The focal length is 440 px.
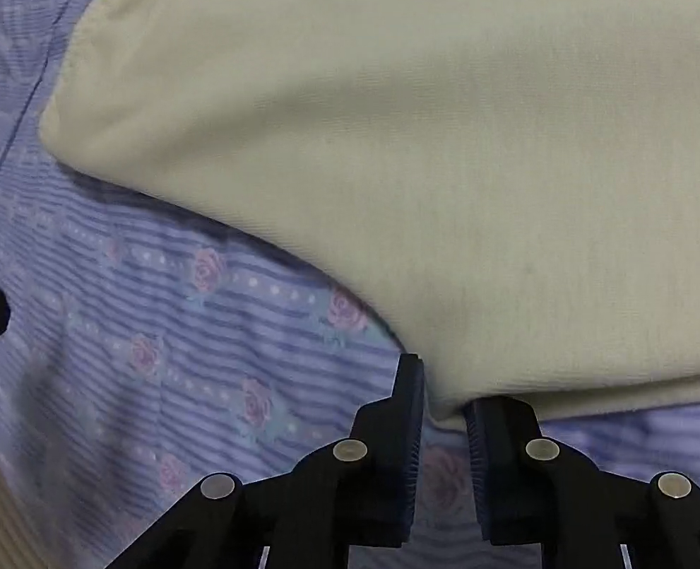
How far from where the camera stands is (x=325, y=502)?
0.230 ft

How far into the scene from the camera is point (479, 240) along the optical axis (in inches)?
4.47

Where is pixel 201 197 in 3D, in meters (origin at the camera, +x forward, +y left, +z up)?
(0.165, 0.060, 0.033)

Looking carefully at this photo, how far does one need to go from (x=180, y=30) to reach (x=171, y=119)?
2.19 inches

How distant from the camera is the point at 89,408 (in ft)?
0.68

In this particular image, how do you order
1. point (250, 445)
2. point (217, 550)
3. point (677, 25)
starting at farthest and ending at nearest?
1. point (250, 445)
2. point (677, 25)
3. point (217, 550)

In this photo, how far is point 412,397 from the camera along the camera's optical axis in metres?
0.10

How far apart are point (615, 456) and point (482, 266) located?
0.07 metres

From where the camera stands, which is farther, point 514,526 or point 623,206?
point 623,206

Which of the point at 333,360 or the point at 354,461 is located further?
the point at 333,360

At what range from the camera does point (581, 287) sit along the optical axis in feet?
0.32

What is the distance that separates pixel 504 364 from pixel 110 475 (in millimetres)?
217

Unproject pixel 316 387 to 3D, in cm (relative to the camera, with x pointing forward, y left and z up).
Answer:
(14.8, 1.2, -3.5)

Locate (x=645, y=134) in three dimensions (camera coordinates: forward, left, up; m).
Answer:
(0.097, -0.082, 0.042)

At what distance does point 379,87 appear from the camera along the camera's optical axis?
129 mm

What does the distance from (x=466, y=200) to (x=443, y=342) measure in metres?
0.04

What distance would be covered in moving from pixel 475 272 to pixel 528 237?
17 millimetres

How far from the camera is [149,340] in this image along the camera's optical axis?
0.629ft

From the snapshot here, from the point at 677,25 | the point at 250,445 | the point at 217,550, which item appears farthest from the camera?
the point at 250,445

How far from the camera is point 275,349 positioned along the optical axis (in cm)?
15.7

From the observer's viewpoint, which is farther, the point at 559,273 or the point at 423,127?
the point at 423,127

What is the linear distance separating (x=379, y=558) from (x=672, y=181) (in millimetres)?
153

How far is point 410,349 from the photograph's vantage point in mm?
130
